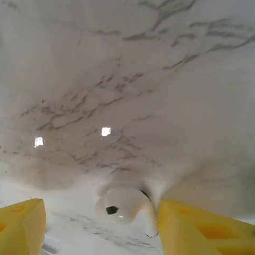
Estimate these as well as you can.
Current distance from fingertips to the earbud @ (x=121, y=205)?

13 mm

